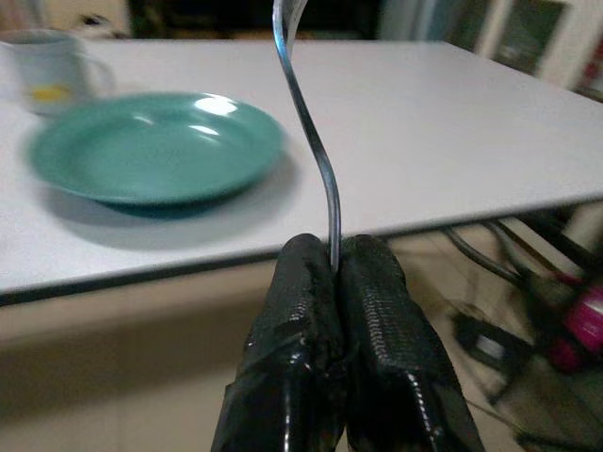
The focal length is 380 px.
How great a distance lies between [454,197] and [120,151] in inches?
12.80

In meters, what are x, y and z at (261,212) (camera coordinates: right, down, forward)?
(-0.034, -0.008, 0.320)

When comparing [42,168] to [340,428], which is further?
[42,168]

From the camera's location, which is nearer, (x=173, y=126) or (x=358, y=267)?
(x=358, y=267)

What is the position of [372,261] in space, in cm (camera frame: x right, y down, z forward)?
(1.4, 0.8, 7.8)

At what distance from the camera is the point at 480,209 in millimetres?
359

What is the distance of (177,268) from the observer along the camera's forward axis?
269mm

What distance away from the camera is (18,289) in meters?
0.24

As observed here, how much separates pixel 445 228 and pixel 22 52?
1.449ft

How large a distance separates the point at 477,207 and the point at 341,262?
0.32 metres

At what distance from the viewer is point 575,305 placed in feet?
2.51

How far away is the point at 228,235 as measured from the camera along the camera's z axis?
0.30m

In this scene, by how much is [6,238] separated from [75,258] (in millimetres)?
58

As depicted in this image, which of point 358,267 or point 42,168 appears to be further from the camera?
point 42,168

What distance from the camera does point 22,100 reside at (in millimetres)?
451

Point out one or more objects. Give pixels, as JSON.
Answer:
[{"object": "thin metal utensil", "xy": [311, 131]}]

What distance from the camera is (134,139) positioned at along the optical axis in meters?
0.38

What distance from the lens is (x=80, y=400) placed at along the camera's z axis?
32.70 inches
